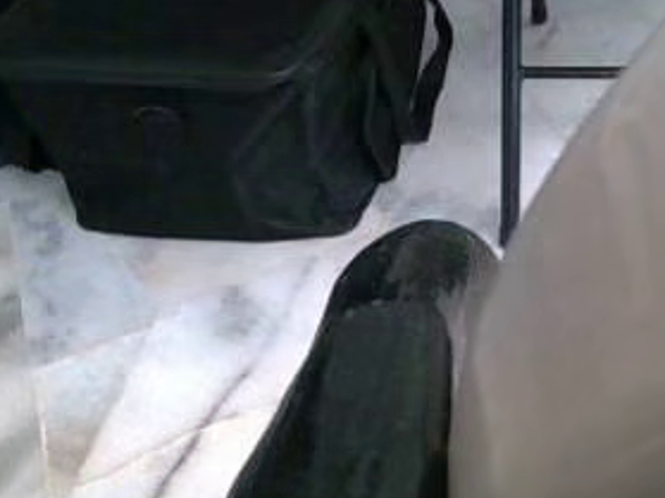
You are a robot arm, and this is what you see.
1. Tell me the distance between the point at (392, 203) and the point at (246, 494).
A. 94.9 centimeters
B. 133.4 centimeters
A
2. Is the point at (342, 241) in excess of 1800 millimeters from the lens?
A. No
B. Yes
A
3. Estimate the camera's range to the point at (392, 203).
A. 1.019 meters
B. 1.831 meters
A
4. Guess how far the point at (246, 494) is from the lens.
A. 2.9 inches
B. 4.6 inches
A
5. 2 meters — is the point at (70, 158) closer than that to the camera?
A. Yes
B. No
A
